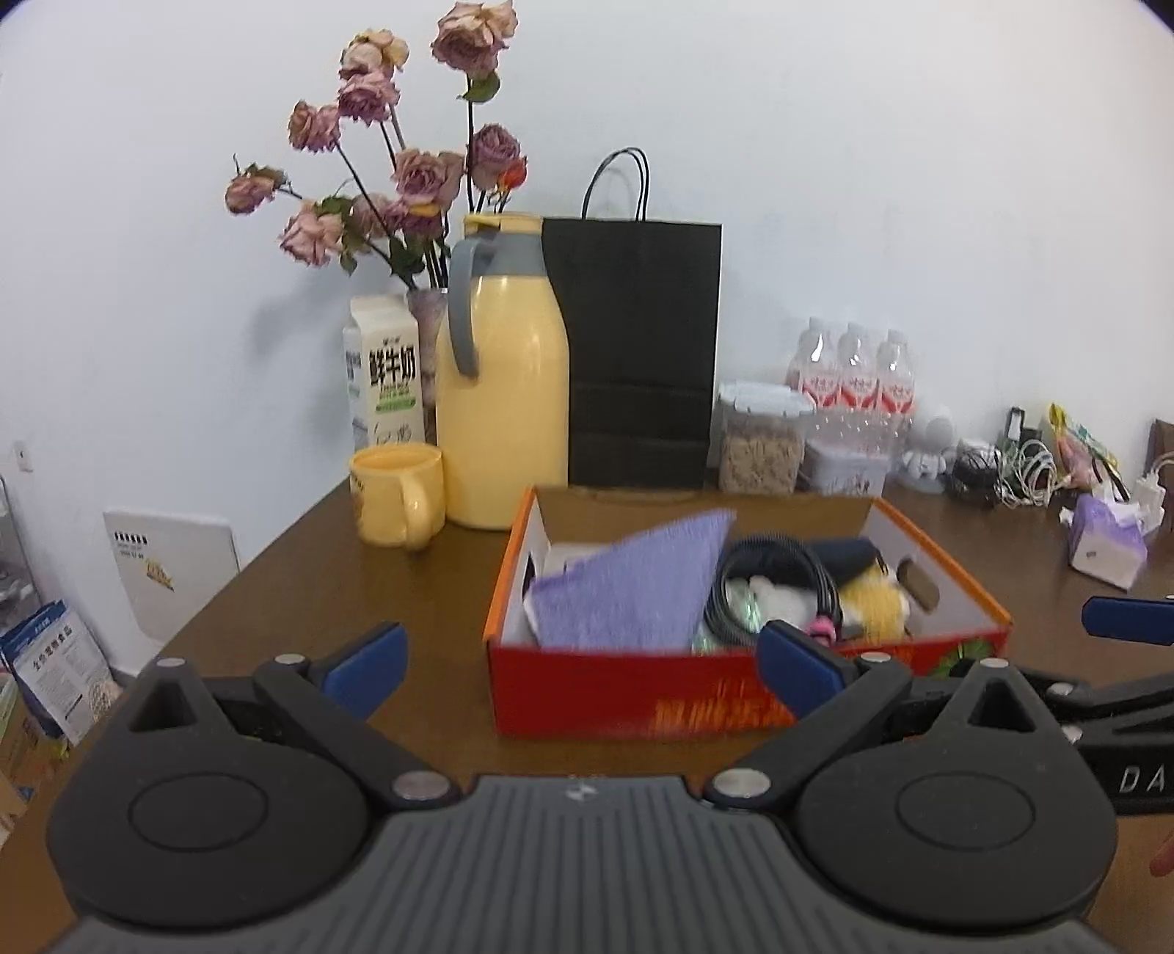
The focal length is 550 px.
[request] Which of the two, the yellow mug at [397, 481] or the yellow thermos jug at [503, 356], is physically smaller?
[reply] The yellow mug.
[request] To bring the yellow mug at [397, 481] to the black paper bag at [633, 286], should the robot move it toward the left or the right side of the image?
[reply] Right.
[request] Up or down: where is the yellow mug at [397, 481] in the image relative to the cardboard box at [548, 693]?
[reply] Up.
